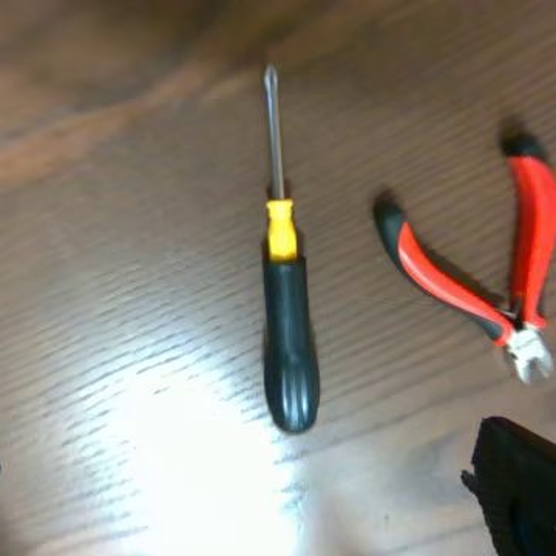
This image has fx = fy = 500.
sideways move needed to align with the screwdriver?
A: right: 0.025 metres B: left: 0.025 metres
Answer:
A
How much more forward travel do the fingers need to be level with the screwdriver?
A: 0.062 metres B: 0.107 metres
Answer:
B
